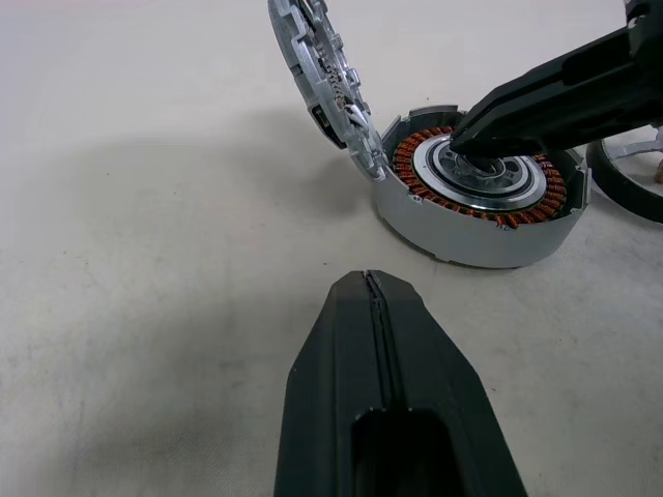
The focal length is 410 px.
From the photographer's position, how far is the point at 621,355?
13.9 centimetres

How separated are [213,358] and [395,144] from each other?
12.3 cm

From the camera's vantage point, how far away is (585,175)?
6.62 inches

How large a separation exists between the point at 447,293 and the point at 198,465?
0.332 feet

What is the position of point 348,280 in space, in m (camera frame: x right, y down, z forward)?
(0.004, 0.007, 0.098)

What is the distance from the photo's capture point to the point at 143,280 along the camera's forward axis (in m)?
0.152

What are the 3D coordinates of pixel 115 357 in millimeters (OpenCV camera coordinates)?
(-69, 35, 131)

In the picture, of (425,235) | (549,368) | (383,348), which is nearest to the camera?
(383,348)

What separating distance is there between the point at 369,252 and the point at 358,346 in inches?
4.05

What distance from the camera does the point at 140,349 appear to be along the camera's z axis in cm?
13.3

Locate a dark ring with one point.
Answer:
(624, 184)

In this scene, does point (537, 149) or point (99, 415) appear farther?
point (537, 149)

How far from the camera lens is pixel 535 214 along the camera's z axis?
0.521ft

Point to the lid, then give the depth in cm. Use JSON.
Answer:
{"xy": [317, 74], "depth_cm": 11.3}

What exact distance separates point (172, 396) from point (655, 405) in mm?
151

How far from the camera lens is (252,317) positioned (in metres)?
0.144

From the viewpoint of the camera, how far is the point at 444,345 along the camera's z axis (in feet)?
0.229

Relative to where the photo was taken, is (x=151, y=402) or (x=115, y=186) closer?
(x=151, y=402)

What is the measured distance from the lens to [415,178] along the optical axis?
0.566 ft
